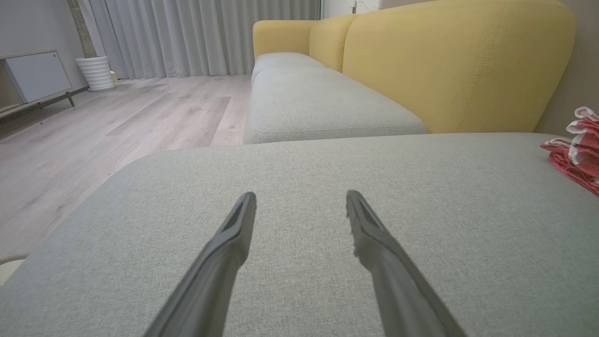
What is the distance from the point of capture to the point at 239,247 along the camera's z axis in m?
0.08

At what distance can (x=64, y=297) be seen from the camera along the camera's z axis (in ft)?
0.66

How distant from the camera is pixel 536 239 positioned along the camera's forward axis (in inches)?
9.50

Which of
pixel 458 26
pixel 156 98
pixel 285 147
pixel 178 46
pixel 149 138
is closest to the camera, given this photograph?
pixel 285 147

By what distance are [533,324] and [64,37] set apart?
3.88 m

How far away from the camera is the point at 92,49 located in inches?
99.39

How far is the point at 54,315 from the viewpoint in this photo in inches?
7.32

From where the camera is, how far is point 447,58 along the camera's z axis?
0.66 m

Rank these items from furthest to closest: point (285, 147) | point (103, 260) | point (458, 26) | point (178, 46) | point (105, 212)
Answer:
1. point (178, 46)
2. point (458, 26)
3. point (285, 147)
4. point (105, 212)
5. point (103, 260)

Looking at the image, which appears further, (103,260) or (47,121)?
(47,121)

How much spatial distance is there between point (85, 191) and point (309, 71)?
1.24 meters

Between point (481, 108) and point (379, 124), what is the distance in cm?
27.8

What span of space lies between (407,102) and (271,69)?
2.943ft

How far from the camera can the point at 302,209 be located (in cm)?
28.4

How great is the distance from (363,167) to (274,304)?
0.803 ft

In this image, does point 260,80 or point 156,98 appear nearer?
point 260,80

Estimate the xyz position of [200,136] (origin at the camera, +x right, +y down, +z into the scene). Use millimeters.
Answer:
(-638, -268, 1461)

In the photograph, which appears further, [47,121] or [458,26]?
[47,121]

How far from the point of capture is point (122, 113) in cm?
189.1

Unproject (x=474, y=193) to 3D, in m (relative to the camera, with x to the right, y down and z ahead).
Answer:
(0.238, 0.020, 0.305)

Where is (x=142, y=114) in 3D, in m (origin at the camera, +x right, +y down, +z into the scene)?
(-1.308, -0.535, 1.871)

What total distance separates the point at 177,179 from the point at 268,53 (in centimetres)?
271.6

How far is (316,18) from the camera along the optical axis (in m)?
3.30
